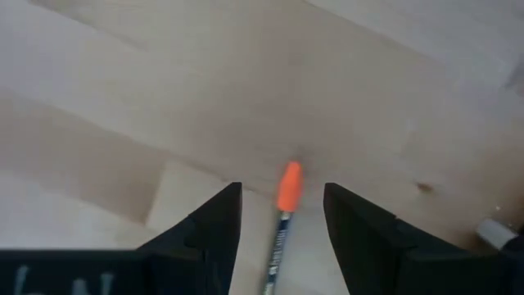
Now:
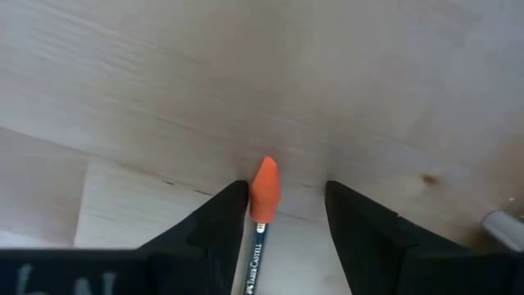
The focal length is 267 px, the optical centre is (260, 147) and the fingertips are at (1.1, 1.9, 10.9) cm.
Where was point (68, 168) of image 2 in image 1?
[153, 166]
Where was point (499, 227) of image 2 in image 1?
[488, 231]
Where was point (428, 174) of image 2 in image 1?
[422, 182]
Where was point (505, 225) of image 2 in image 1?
[494, 231]
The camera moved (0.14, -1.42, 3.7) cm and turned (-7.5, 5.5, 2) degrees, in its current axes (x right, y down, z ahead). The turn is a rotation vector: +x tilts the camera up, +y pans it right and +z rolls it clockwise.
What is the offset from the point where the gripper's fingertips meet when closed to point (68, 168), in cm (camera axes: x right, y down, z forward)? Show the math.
Same point in image 1: (153, 166)
Lens distortion: small
With the camera's turn undone = (153, 166) rotated by (7.5, -5.5, -2) degrees = (122, 135)
Shift in x = 122 − 68 = 54 px
Pixels from centre = 122 − 260 = -138 px
Depth = (focal length × move right − pixels from centre × move ahead) ÷ shift = (267 × 0.14 − (-138) × 3.7) ÷ 54 = (37.38 − (-510.6)) ÷ 54 = 547.98 ÷ 54 = 10.1 cm
Right of the camera = (x − centre x) × depth ÷ focal length = (68 − 260) × 10.1 ÷ 267 = -7.3 cm
Down from the camera = (y − centre y) × depth ÷ focal length = (168 − 147) × 10.1 ÷ 267 = 0.8 cm
Offset = (right, down, depth) − fingertips = (-7.3, 0.8, 10.1) − (1.1, 1.9, 10.9) = (-8.4, -1.1, -0.8) cm
If I closed now, would that point be between the fingertips? no
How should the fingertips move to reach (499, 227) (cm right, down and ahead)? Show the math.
Same point in image 1: (488, 231)
Lens distortion: small
With the camera's turn undone = (488, 231) rotated by (7.5, -5.5, -2) degrees = (443, 183)
Shift in x = 443 − 499 = -56 px
Pixels from centre = 443 − 260 = 183 px
Depth = (focal length × move right − pixels from centre × move ahead) ÷ shift = (267 × 0.14 − 183 × 3.7) ÷ (-56) = (37.38 − 677.1) ÷ (-56) = -639.72 ÷ (-56) = 11.4 cm
Right of the camera ≈ 10.4 cm
Down from the camera ≈ 3.5 cm
Offset = (right, down, depth) − fingertips = (10.4, 3.5, 11.4) − (1.1, 1.9, 10.9) = (9.3, 1.6, 0.5) cm
If I closed now, would that point be between the fingertips? no
